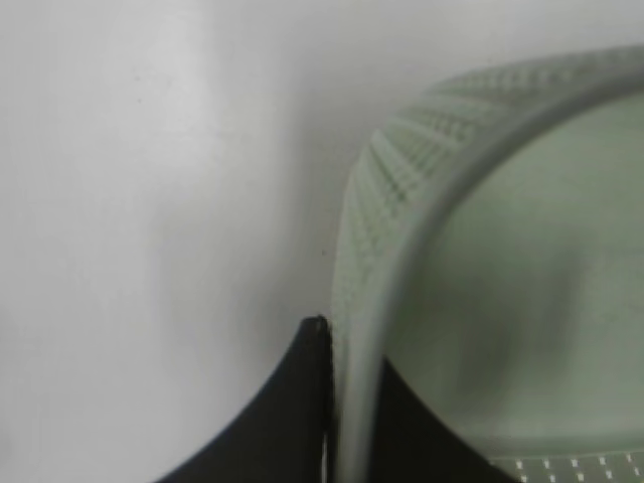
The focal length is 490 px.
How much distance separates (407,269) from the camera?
0.552ft

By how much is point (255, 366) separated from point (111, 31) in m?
0.14

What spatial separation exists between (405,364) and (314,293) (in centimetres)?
4.7

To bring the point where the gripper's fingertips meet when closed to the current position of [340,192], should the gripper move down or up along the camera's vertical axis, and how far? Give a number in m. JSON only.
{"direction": "up", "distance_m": 0.046}

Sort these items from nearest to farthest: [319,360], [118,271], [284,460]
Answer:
[284,460], [319,360], [118,271]

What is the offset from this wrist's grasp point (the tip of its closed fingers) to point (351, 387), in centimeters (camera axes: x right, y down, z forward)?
(0.3, -0.4, -3.3)

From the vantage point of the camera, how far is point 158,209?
18.6 cm

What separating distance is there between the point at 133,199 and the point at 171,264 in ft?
0.09

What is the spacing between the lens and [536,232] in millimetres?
172

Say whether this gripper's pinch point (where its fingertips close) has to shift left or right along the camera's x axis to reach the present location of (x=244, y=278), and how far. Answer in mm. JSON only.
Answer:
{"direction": "left", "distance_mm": 35}

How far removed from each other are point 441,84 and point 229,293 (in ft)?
0.38

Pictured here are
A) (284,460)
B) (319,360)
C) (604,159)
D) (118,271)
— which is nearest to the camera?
(284,460)

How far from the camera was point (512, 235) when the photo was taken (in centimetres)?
17.1

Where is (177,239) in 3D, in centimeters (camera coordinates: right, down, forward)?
(-5.7, 0.5, 19.1)

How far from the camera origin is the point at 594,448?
0.20 m

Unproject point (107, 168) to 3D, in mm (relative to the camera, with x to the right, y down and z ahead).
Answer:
(-79, -21, 180)

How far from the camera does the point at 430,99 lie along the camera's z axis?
18.0cm

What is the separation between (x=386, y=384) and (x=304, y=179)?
11.3cm

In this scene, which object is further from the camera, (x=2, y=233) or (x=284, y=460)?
(x=2, y=233)

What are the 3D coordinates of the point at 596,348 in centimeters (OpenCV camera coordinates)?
(10.2, 4.5, 18.7)

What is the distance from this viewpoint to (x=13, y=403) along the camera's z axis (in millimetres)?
204

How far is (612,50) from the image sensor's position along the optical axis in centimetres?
18.1

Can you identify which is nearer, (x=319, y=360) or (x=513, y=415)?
(x=319, y=360)

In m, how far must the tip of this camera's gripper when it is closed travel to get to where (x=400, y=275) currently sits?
0.06

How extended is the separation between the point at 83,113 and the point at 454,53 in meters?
0.13

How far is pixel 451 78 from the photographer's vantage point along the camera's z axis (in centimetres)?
18.3

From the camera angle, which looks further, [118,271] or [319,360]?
[118,271]
